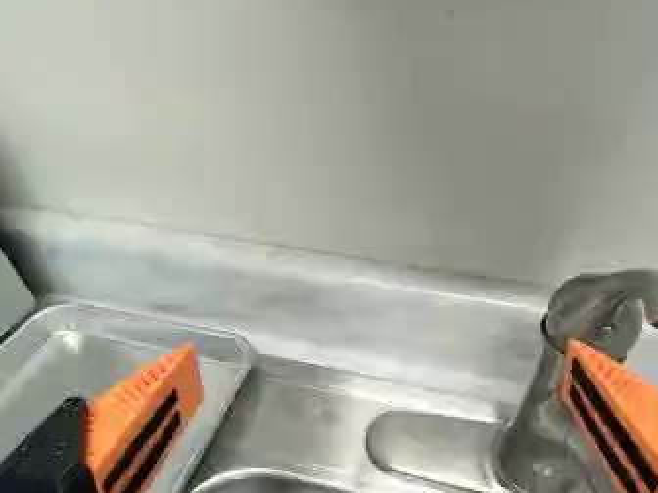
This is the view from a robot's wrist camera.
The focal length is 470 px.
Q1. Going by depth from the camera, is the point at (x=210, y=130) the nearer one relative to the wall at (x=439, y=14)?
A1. no

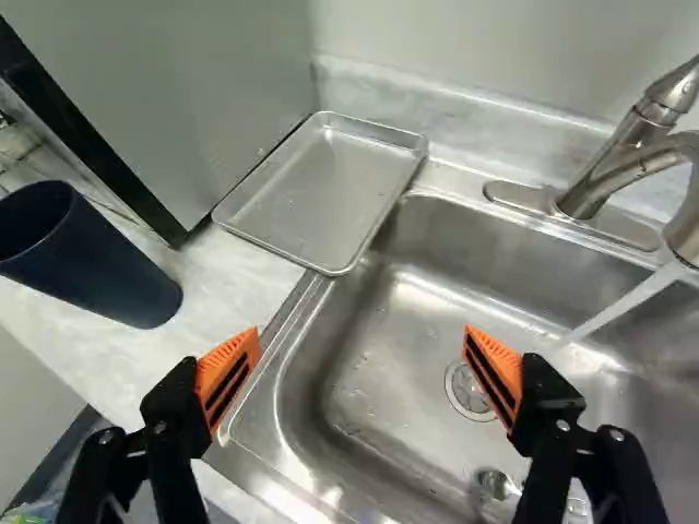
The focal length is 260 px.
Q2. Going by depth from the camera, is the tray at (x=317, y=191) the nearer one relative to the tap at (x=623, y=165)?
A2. no

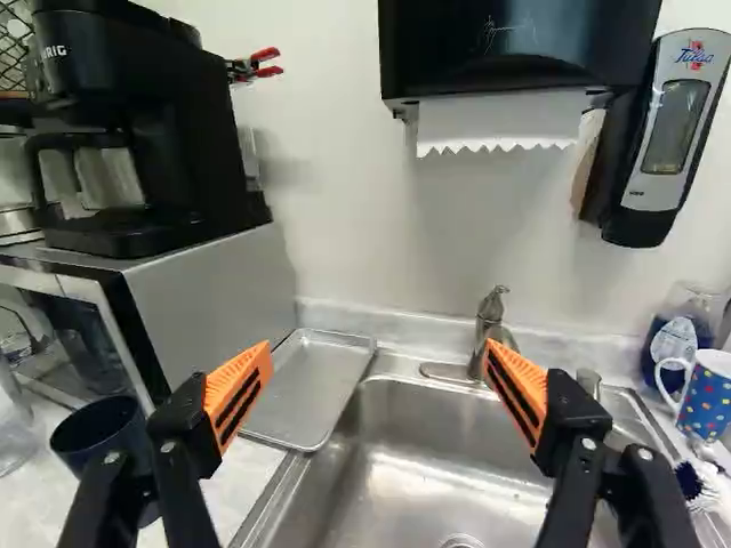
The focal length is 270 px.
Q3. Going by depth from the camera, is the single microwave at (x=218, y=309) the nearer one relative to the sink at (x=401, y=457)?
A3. yes

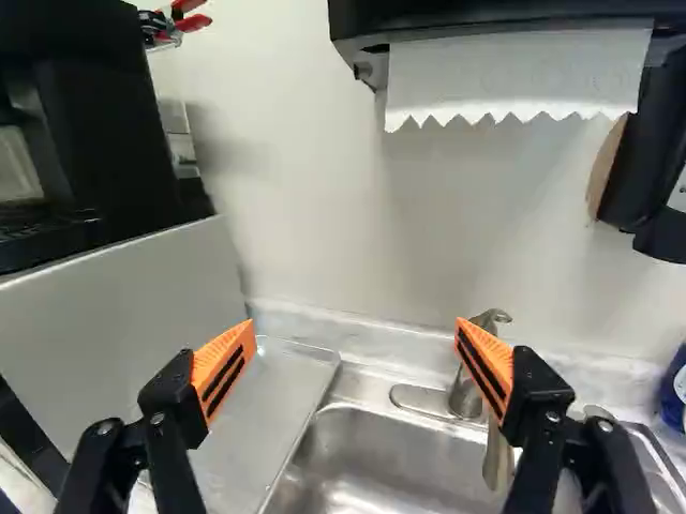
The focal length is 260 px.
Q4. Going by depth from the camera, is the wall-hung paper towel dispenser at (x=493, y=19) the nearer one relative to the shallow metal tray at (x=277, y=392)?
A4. yes

